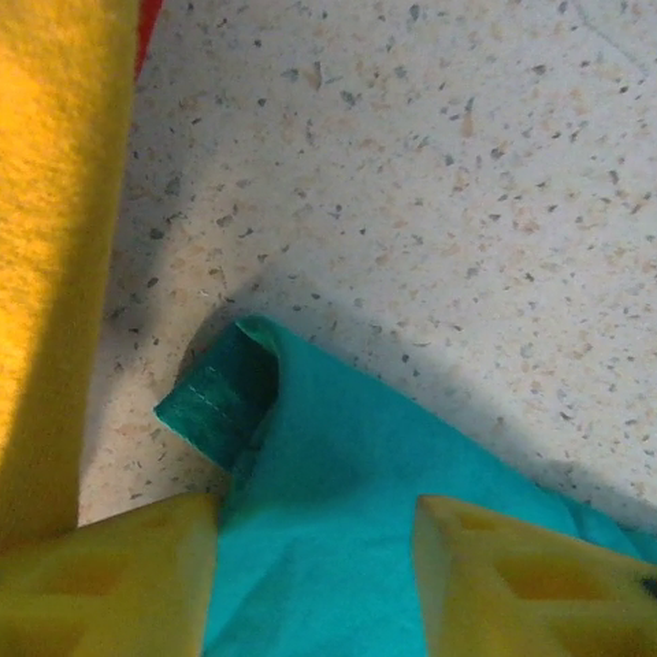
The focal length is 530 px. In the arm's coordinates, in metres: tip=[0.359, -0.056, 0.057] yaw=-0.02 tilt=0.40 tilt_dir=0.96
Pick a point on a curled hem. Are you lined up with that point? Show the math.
Curled hem: at (216, 397)
Going straight down, the gripper lands at: (298, 493)
Gap right in the image ≈ -0.014 m
Gap up in the image ≈ 0.013 m
Image right, in the arm's axes = (cos(yaw), sin(yaw)) = (cos(-0.02), sin(-0.02)) = (1.000, -0.020)
Image up, in the arm's axes = (-sin(yaw), cos(yaw)) = (0.020, 1.000)
Move = gap right * image right + gap up * image up = -0.014 * (1.000, -0.020) + 0.013 * (0.020, 1.000) = (-0.014, 0.013) m
Goal = tip + move = (0.359, -0.056) + (-0.014, 0.013) = (0.345, -0.043) m
Length of the move = sqrt((-0.014)^2 + 0.013^2) = 0.019 m
Lined up (within 0.02 m)? 0.019 < 0.02, so yes
